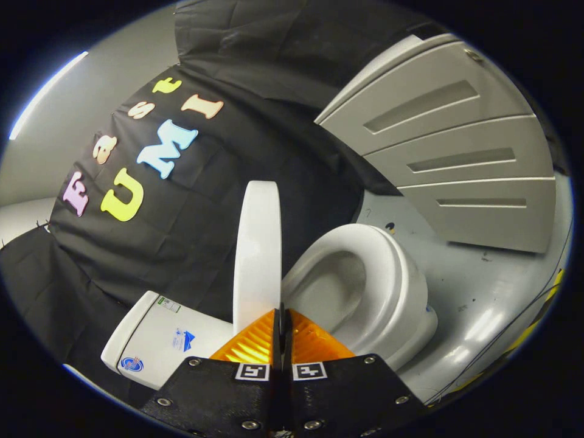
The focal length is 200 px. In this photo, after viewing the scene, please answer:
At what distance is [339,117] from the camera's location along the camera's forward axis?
0.273 meters

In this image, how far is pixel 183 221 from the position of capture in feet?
2.932

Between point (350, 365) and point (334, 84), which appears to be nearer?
point (350, 365)

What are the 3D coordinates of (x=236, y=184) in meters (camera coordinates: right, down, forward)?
(-0.284, -0.208, 0.983)

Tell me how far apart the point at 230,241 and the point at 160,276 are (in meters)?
0.435

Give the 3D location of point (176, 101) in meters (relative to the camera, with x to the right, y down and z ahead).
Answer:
(-0.761, -0.918, 0.945)

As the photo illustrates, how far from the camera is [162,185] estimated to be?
35.02 inches

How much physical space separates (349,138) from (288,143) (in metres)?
0.852

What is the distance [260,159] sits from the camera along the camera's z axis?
1030 millimetres

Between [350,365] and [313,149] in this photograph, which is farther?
[313,149]

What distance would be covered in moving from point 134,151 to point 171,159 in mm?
317

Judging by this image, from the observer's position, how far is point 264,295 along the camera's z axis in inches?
5.21

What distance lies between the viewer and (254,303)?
130 millimetres

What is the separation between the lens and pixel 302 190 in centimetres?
106.9

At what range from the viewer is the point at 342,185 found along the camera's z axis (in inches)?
45.11

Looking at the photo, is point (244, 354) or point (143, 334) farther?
point (143, 334)

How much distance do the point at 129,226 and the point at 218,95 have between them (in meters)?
1.013
